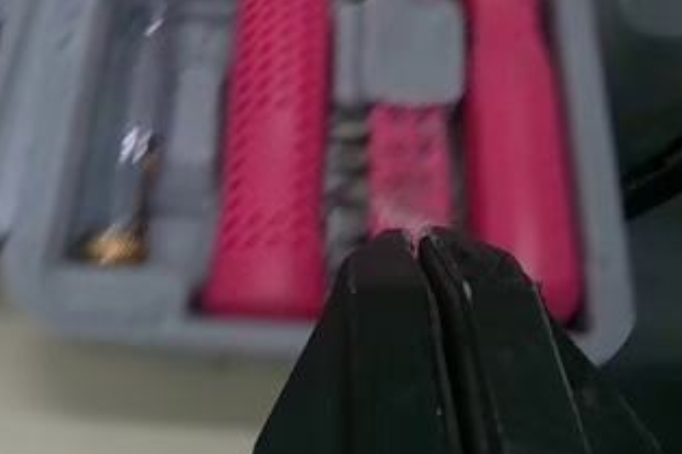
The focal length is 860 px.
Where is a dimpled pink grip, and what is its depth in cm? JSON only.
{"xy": [266, 263], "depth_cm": 16.0}
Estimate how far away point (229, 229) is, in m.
0.166
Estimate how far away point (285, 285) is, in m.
0.158
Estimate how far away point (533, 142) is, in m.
0.177
